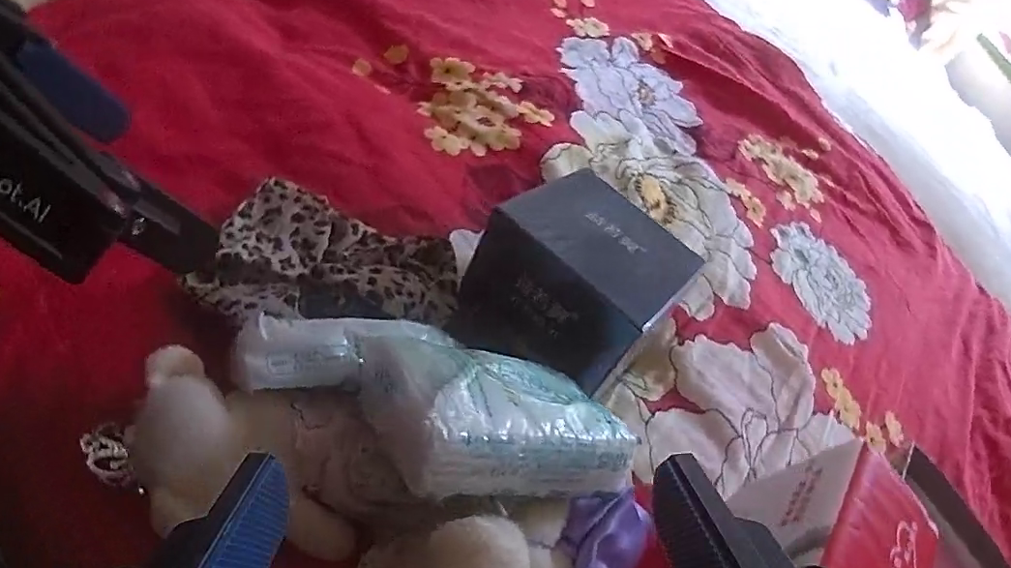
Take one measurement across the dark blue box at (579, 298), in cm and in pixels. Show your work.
True span: about 7.3 cm
Edge pixels: (485, 224), (635, 343)
Span in pixels = sqrt((635 - 485)^2 + (343 - 224)^2) = 191 px
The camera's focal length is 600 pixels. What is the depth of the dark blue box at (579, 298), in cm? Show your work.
Depth = focal length * true span / span in pixels = 600 * 7.3 / 191 = 22.9 cm
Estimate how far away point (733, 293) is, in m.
0.331
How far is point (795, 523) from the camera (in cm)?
16.7
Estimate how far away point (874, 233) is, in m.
0.465
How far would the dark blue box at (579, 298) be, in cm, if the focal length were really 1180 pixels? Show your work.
Depth = focal length * true span / span in pixels = 1180 * 7.3 / 191 = 45.1 cm
